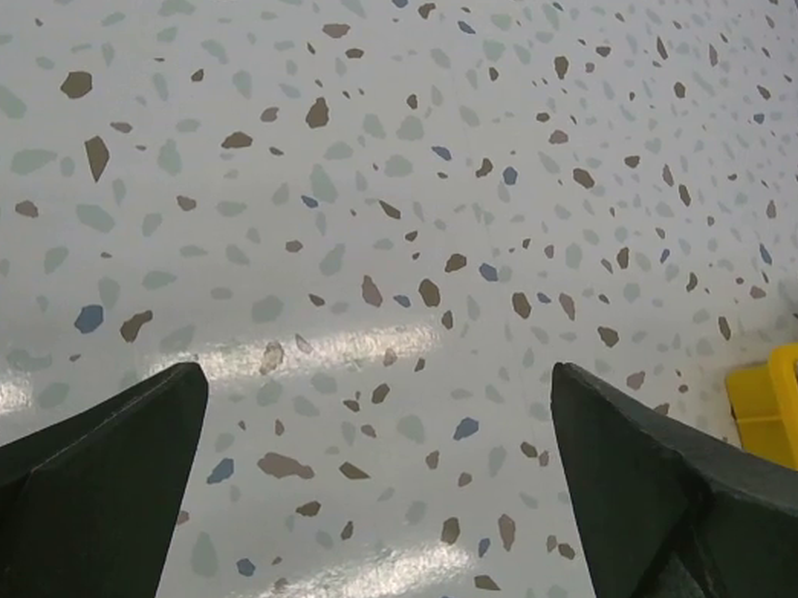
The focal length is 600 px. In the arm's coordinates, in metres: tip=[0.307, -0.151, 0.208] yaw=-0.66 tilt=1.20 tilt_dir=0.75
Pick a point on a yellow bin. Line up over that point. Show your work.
Yellow bin: at (763, 393)
Spot straight below the gripper: (248, 432)
Gap right in the image ~ 0.372 m
Gap up in the image ~ 0.037 m
Image right, in the arm's axes = (cos(yaw), sin(yaw)) = (cos(-0.66), sin(-0.66)) = (0.790, -0.613)
Image up, in the arm's axes = (-sin(yaw), cos(yaw)) = (0.613, 0.790)
Move = gap right * image right + gap up * image up = 0.372 * (0.790, -0.613) + 0.037 * (0.613, 0.790) = (0.317, -0.199) m
New position = tip + move = (0.307, -0.151) + (0.317, -0.199) = (0.624, -0.350) m
Distance to move = sqrt(0.317**2 + (-0.199)**2) = 0.374 m
Lined up already (within 0.02 m)? 0.374 >= 0.02, so no
